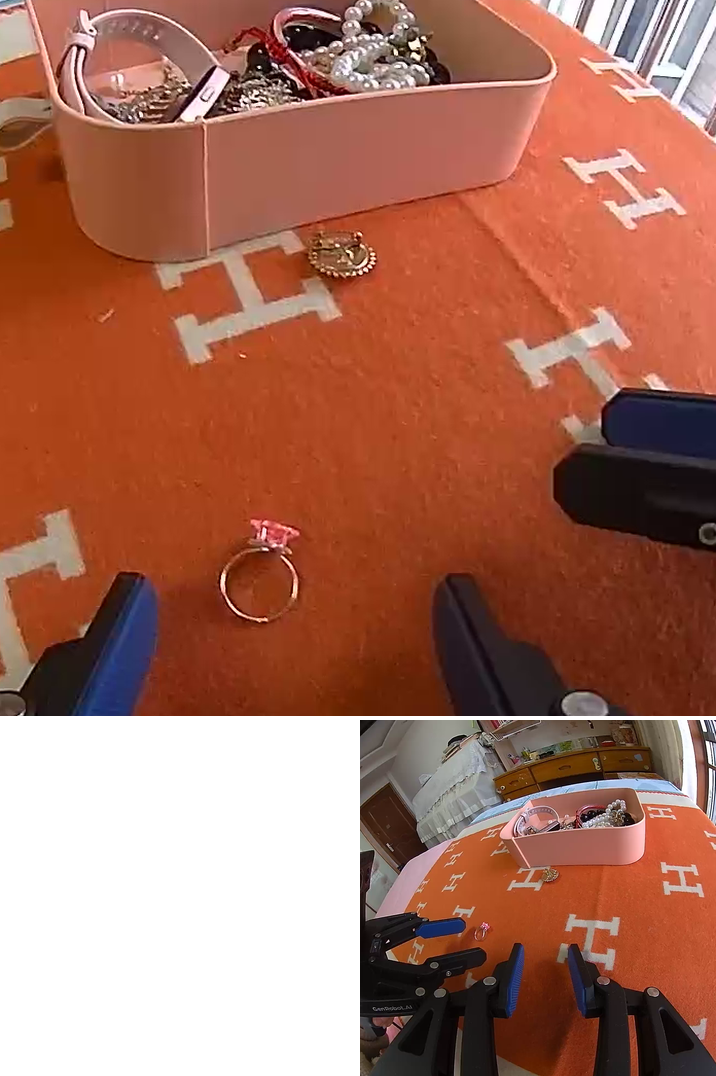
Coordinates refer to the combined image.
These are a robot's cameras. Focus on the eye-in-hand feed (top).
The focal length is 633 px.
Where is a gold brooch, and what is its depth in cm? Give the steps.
Position in the image: (341, 253)
Edge pixels: (307, 256), (376, 256)
Size in the image = 376 − 307 = 69 px
Real size ≈ 2.1 cm
Distance from the camera = focal length × real size ÷ size in the image = 633 × 2.1 ÷ 69 = 19.3 cm
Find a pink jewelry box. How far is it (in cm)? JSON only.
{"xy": [316, 156], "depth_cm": 17.0}
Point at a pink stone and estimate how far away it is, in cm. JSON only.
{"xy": [261, 580], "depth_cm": 13.6}
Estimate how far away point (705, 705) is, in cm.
12.4
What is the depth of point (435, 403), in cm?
16.3
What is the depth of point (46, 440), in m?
0.149
